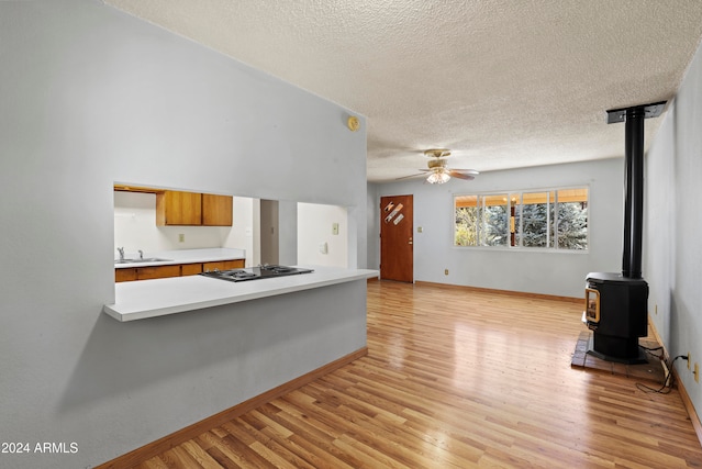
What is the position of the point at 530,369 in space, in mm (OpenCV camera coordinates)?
(1589, 1200, 3035)

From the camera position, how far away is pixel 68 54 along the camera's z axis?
1590 mm

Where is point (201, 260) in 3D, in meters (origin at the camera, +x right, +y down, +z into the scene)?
(-1.92, 0.34, 4.40)

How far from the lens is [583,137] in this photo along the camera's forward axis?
416cm

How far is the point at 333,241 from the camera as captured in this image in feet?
12.3

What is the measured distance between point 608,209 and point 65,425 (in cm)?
683

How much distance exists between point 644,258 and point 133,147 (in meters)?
6.47

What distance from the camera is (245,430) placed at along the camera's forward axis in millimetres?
2112

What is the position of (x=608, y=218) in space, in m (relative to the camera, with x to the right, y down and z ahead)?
(4.13, -0.27, 5.50)

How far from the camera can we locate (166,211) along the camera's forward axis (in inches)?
173

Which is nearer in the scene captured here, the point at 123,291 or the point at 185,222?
the point at 123,291

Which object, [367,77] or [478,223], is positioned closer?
[367,77]

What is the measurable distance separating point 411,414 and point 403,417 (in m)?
0.07

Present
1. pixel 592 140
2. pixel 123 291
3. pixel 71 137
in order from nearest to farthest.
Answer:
pixel 71 137, pixel 123 291, pixel 592 140

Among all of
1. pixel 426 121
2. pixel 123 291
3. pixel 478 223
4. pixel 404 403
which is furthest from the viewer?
pixel 478 223

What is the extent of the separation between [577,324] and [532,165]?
9.26 feet

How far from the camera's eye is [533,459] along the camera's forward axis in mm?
1840

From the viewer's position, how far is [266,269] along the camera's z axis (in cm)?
295

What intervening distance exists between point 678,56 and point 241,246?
4.85 m

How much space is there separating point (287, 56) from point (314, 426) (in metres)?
2.37

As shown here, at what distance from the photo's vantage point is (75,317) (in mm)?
1611

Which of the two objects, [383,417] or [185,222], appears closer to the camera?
[383,417]

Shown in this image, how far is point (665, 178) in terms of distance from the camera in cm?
331
